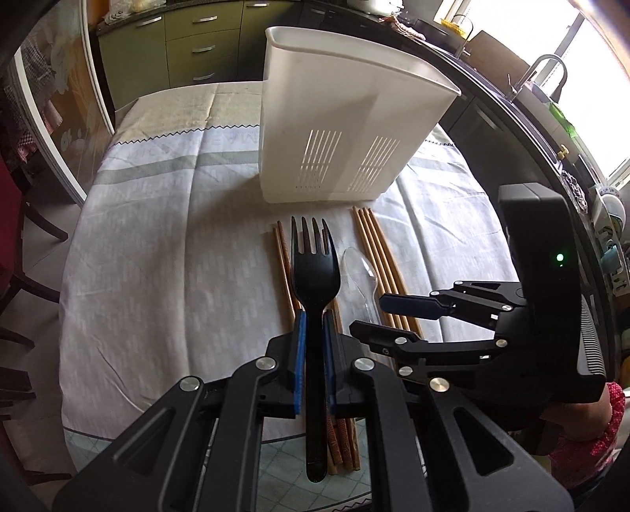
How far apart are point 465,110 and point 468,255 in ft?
2.446

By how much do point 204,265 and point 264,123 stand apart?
12.7 cm

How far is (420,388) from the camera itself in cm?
6.6

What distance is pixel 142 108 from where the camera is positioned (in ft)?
0.863

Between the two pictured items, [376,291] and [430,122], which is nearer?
[430,122]

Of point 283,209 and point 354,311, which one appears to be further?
point 283,209

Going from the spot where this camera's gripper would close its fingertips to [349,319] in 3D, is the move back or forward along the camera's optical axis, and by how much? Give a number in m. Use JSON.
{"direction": "forward", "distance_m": 0.078}

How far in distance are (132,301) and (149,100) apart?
13.52 inches

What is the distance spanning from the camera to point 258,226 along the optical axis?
0.225m

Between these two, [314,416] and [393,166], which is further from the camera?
[393,166]

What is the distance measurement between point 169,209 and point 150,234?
0.032 meters

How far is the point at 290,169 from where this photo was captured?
0.632 feet

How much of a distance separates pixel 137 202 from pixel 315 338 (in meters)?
0.231

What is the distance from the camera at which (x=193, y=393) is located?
0.060 metres

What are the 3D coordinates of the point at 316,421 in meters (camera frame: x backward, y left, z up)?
(-0.085, -0.002, -0.068)

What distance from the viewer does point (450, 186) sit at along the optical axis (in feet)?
1.058

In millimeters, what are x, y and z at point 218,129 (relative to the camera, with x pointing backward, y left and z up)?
(-268, 123, 168)

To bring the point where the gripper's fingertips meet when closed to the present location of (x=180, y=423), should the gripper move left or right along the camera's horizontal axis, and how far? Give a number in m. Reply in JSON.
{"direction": "left", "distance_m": 0.035}

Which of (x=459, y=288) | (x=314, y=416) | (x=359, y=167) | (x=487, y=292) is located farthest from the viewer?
(x=359, y=167)

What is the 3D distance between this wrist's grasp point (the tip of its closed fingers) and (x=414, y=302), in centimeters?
9.7

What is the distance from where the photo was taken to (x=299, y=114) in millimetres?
139

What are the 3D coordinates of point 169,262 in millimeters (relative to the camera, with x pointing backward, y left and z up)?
(-191, 130, -4)

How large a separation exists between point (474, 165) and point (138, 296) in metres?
1.020

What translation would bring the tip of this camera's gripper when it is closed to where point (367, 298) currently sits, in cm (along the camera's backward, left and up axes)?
(-8.9, -5.1, -0.3)

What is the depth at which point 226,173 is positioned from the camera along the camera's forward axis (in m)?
0.241

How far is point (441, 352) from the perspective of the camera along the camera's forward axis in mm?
112

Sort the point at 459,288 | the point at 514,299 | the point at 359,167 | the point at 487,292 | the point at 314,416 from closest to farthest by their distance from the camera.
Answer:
the point at 314,416, the point at 514,299, the point at 487,292, the point at 459,288, the point at 359,167
